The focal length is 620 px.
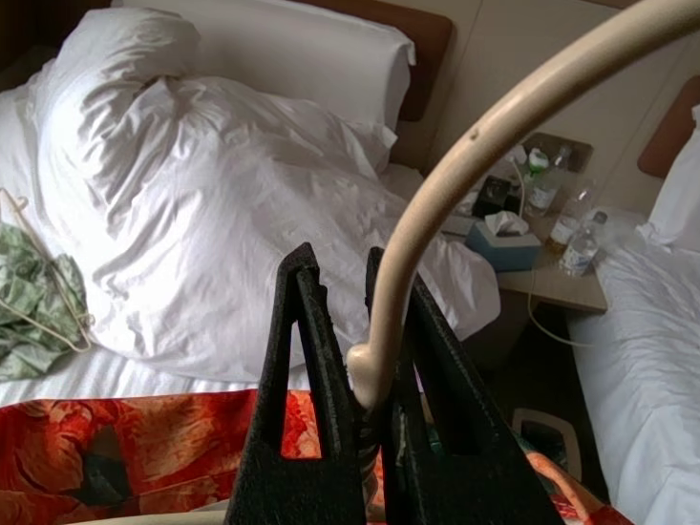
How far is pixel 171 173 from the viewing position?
104.3 cm

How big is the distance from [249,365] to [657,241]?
1.326 metres

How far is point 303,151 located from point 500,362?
1.041m

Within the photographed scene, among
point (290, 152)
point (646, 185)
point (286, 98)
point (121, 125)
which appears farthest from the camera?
point (646, 185)

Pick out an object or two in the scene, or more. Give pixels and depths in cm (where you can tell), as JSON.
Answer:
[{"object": "pillow", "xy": [282, 51], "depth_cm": 146.6}, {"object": "hanger", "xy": [501, 116]}, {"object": "headboard", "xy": [359, 2], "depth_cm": 155.8}, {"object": "heaped white duvet", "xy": [186, 193], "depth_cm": 103.2}, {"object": "bedside table", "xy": [548, 284], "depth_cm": 170.1}]

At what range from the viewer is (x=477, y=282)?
1.299m

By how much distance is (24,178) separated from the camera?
3.783ft

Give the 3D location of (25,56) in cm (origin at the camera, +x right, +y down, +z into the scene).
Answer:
(-84.8, -53.6, 156.3)

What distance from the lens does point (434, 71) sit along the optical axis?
164.7 cm

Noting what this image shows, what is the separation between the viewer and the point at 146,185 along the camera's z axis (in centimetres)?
103.7

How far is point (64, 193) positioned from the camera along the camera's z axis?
106.7 cm

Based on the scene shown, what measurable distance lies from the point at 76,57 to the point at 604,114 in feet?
4.553

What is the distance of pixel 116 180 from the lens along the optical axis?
102.8 cm

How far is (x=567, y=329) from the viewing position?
1.851m

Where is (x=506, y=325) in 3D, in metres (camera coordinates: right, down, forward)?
(0.448, 0.183, 1.826)

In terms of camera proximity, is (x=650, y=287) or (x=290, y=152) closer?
(x=290, y=152)

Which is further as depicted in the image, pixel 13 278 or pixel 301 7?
pixel 301 7

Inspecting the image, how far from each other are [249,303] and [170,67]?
1.609 feet
